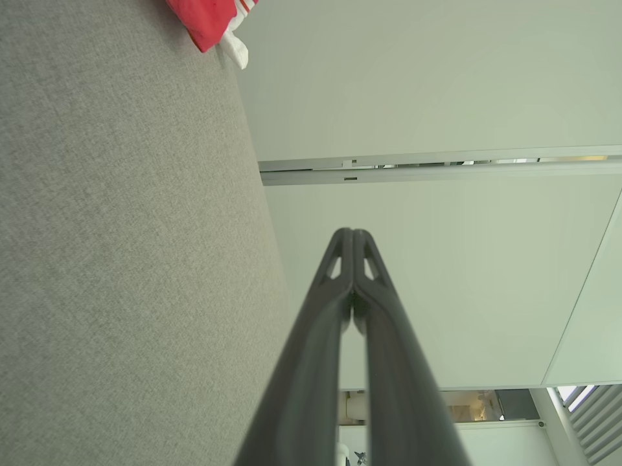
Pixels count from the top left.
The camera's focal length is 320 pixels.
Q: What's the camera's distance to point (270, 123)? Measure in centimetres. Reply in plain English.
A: 78.7 centimeters or so.
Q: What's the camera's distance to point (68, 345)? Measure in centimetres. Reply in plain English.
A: 17.3 centimeters or so.
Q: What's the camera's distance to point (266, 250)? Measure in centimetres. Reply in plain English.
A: 48.0 centimeters or so.
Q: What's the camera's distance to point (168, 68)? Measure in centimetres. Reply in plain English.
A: 24.4 centimeters or so.
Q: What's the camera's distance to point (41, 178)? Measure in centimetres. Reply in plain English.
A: 15.6 centimeters or so.
